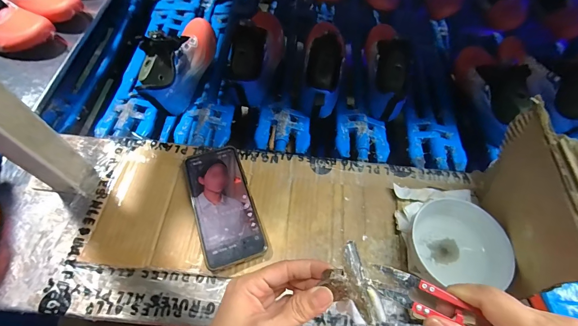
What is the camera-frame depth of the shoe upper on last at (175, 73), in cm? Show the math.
Edges: (186, 25), (185, 110)
Actual span across the line of sight ≈ 15.9 cm
Span in pixels = √((186 - 185)² + (110 - 25)²) = 85 px
Focal length ≈ 290 px
Depth = focal length × actual span / span in pixels = 290 × 15.9 / 85 = 54.2 cm
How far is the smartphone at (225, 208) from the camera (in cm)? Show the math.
Edges: (208, 151), (238, 263)
Actual span across the line of sight ≈ 15.8 cm
Span in pixels = √((238 - 208)² + (263 - 151)²) = 116 px
Depth = focal length × actual span / span in pixels = 290 × 15.8 / 116 = 39.5 cm
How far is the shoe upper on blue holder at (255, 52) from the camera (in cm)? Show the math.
Edges: (267, 11), (242, 105)
Actual span across the line of sight ≈ 18.3 cm
Span in pixels = √((267 - 242)² + (105 - 11)²) = 97 px
Depth = focal length × actual span / span in pixels = 290 × 18.3 / 97 = 54.7 cm
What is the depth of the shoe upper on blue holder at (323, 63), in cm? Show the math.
Edges: (328, 21), (318, 116)
Actual span across the line of sight ≈ 16.4 cm
Span in pixels = √((328 - 318)² + (116 - 21)²) = 96 px
Depth = focal length × actual span / span in pixels = 290 × 16.4 / 96 = 49.5 cm
